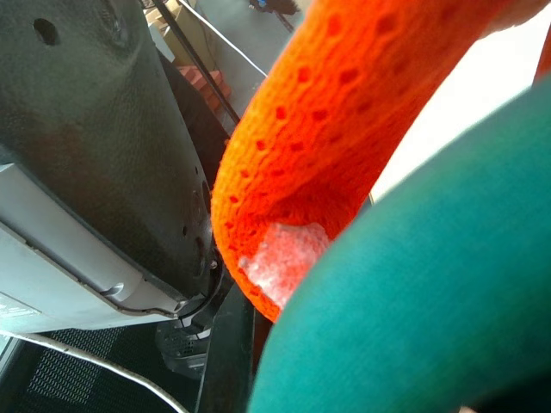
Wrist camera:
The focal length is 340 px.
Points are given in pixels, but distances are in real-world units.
Straight-line distance, pixel (52, 299) to pixel (87, 56): 0.119 m.
The estimated distance from pixel (467, 177) to pixel (283, 280) is 0.035 m.
Pixel (87, 56) has a depth from the camera of 0.156 m.
Pixel (287, 230) sits 0.064 m from the camera.
